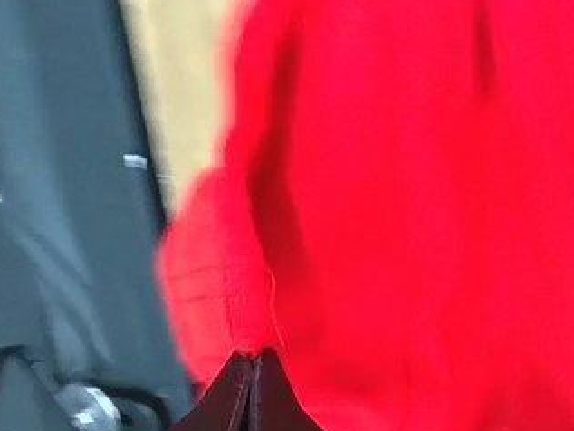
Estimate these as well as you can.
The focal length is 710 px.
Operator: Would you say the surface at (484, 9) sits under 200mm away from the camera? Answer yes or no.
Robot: yes
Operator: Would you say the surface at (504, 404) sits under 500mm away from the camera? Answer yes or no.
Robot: yes
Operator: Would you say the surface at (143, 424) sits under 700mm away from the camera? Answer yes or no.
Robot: yes
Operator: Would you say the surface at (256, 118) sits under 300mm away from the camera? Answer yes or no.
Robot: yes
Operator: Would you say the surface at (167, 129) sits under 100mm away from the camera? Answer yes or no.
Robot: no
